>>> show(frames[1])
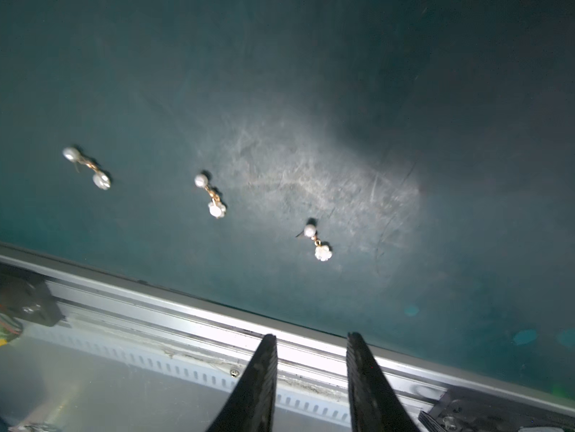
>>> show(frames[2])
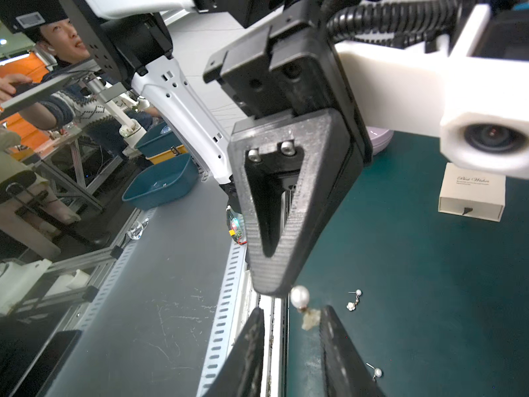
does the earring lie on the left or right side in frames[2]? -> right
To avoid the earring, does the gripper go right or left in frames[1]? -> right
